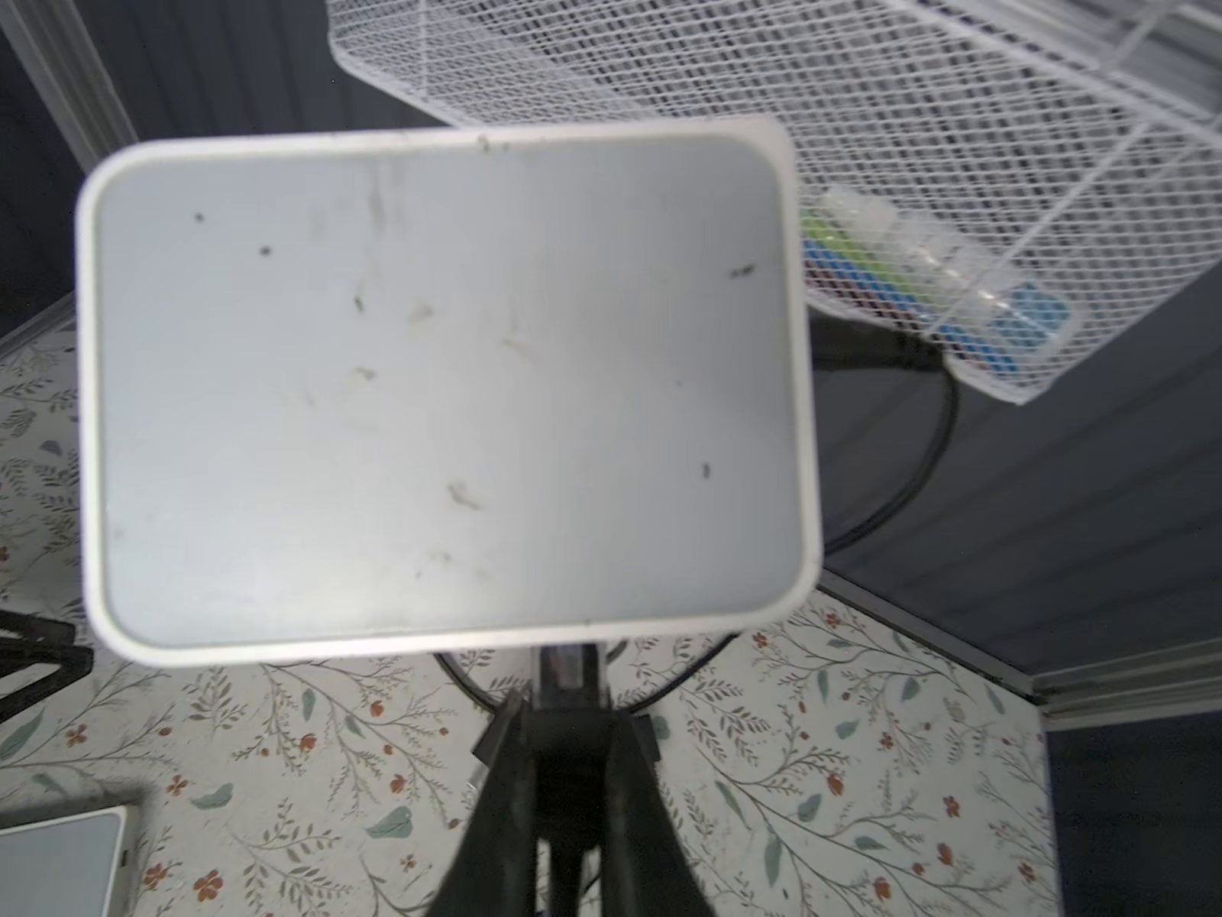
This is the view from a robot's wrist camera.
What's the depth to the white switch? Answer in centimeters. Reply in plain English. The white switch sits about 7.8 cm away.
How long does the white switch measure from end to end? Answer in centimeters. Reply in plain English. I'd put the white switch at 10.9 cm.
